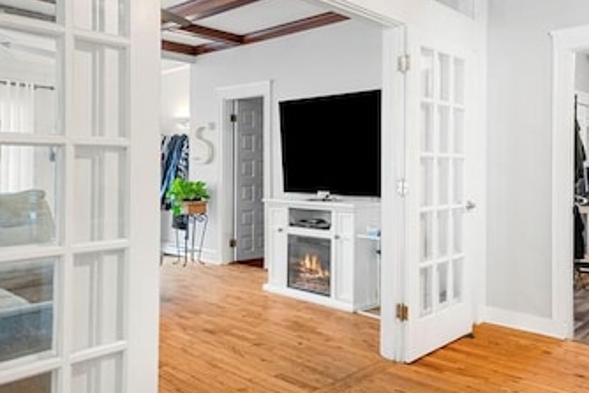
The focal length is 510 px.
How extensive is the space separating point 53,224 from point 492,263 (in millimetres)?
2986

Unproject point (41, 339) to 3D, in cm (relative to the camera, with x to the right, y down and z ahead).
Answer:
(-77, 45, 184)

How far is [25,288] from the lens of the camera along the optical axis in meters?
1.82

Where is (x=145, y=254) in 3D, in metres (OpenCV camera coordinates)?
(-0.50, 0.20, 1.98)

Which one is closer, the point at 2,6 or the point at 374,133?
the point at 2,6

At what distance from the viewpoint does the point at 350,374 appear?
10.0ft

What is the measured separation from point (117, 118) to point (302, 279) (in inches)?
128

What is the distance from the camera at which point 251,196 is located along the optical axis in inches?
268

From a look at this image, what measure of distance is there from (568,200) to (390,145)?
4.46 feet

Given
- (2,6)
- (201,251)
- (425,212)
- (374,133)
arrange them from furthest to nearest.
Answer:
(201,251), (374,133), (425,212), (2,6)

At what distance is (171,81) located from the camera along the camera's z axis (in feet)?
25.0

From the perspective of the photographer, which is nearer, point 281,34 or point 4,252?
point 4,252

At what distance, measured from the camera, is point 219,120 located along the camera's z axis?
6.59 meters

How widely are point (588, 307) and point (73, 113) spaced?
13.3ft

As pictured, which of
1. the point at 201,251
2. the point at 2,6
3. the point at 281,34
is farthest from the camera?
the point at 201,251

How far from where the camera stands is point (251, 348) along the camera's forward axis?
3600 mm

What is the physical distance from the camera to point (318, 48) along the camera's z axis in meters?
5.30

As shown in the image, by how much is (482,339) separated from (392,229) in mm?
1108

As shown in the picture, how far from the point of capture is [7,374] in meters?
1.75

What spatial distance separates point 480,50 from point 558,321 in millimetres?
2063

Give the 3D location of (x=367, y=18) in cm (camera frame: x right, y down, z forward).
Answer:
(43, -102, 287)

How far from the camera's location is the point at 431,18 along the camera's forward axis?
3.20 m

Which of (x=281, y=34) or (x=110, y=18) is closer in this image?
(x=110, y=18)
